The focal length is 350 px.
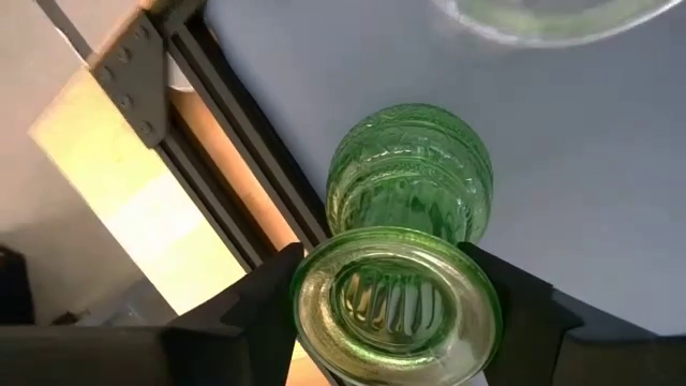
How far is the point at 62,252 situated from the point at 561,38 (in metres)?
2.09

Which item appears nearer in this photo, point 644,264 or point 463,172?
point 463,172

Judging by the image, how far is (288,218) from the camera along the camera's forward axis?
8.45 inches

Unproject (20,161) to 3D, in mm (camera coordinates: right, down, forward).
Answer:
(-1385, -151, 1462)

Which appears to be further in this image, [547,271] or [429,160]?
[547,271]

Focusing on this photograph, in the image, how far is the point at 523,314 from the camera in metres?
0.07

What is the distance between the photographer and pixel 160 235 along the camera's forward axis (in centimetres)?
25.8

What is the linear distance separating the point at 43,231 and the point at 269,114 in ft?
6.45

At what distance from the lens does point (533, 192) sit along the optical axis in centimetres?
18.9

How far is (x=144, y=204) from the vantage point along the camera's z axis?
25.2 centimetres

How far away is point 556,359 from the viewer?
0.200 ft

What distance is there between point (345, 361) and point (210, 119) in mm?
183

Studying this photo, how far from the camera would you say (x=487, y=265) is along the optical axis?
0.09m

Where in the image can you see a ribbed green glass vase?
(407,216)

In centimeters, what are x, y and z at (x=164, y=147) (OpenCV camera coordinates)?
(-11.7, -3.2, 22.3)

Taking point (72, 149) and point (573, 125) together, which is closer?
point (573, 125)

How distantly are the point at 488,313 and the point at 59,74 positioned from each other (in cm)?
162.3

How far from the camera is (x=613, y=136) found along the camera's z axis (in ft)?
0.56
